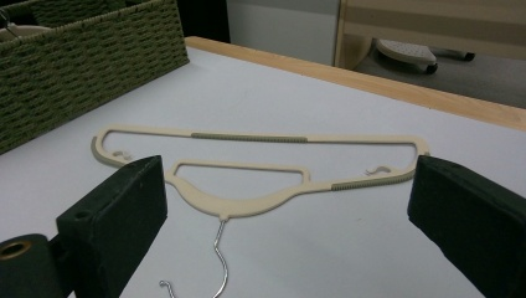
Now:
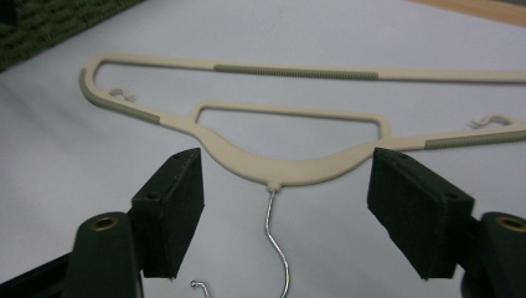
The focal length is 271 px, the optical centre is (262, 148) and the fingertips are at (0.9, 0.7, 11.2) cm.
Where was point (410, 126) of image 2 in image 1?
[324, 174]
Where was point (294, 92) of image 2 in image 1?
[247, 152]
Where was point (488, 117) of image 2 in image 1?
[376, 167]
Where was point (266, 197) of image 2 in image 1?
[218, 225]
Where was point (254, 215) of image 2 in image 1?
[209, 238]
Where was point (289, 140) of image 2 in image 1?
[239, 186]
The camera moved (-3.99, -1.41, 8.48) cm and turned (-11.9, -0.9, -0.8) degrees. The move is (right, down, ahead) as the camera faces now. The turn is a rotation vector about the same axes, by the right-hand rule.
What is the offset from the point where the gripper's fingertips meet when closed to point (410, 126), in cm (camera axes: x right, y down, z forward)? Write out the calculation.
Same point in image 1: (324, 174)
Lens distortion: small
Corrected for the turn = (324, 174) rotated by (11.9, 0.9, 0.8) degrees = (329, 118)
Parallax in x = 329 - 410 = -81 px
Pixels from centre = 329 - 262 = 67 px
Depth = (focal length × move right - pixels from centre × move ahead) / parallax = (271 × (-3.99) - 67 × 8.48) / (-81) = (-1081.29 - 568.16) / (-81) = -1649.45 / (-81) = 20.4 cm
Right of the camera = (x - centre x) × depth / focal length = (410 - 262) × 20.4 / 271 = 11.1 cm
Down from the camera = (y - centre y) × depth / focal length = (126 - 148) × 20.4 / 271 = -1.7 cm
From the fingertips = (right, down, depth) - fingertips = (11.1, -1.7, 20.4) - (0.9, 0.7, 11.2) = (10.2, -2.4, 9.2) cm
Between the fingers? no
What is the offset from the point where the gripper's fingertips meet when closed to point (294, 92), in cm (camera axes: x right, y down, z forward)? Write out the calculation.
Same point in image 1: (247, 152)
Lens distortion: small
Corrected for the turn = (247, 152) rotated by (11.9, 0.9, 0.8) degrees = (251, 95)
Parallax in x = 251 - 294 = -43 px
Pixels from centre = 251 - 262 = -11 px
Depth = (focal length × move right - pixels from centre × move ahead) / parallax = (271 × (-3.99) - (-11) × 8.48) / (-43) = (-1081.29 - (-93.28)) / (-43) = -988.01 / (-43) = 23.0 cm
Right of the camera = (x - centre x) × depth / focal length = (294 - 262) × 23.0 / 271 = 2.7 cm
Down from the camera = (y - centre y) × depth / focal length = (92 - 148) × 23.0 / 271 = -4.8 cm
From the fingertips = (right, down, depth) - fingertips = (2.7, -4.8, 23.0) - (0.9, 0.7, 11.2) = (1.8, -5.5, 11.8) cm
Between the fingers? no
